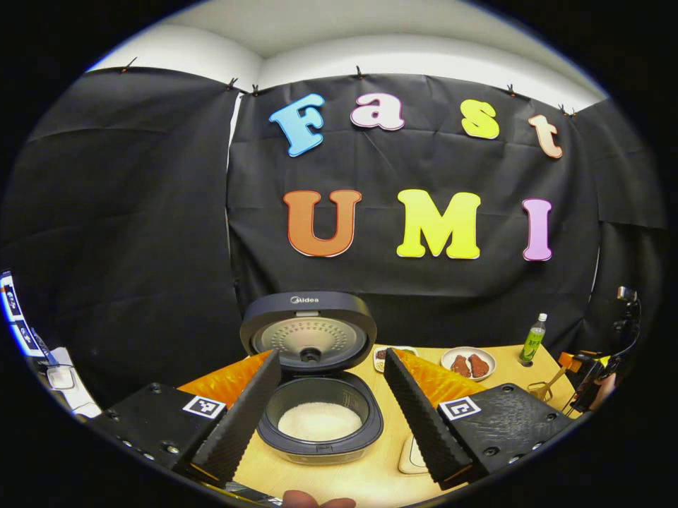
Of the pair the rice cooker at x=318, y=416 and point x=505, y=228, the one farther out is point x=505, y=228.
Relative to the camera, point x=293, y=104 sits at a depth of 804 mm.
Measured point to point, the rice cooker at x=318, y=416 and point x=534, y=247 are 989 mm apart.
